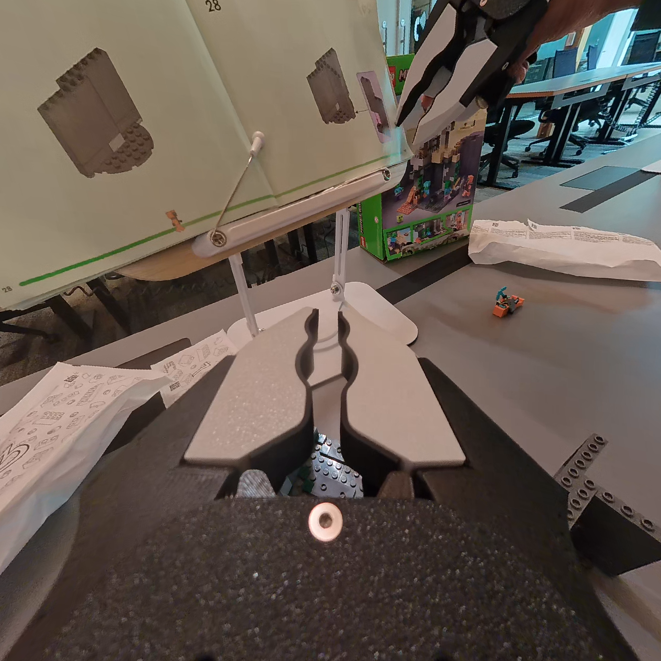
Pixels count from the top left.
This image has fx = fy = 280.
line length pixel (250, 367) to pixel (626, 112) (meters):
6.902
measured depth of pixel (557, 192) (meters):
0.697
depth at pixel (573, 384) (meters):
0.272
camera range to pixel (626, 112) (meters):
4.176
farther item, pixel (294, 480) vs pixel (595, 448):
pixel (294, 480)
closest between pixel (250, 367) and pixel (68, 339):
pixel (250, 367)
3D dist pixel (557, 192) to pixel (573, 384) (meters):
0.671
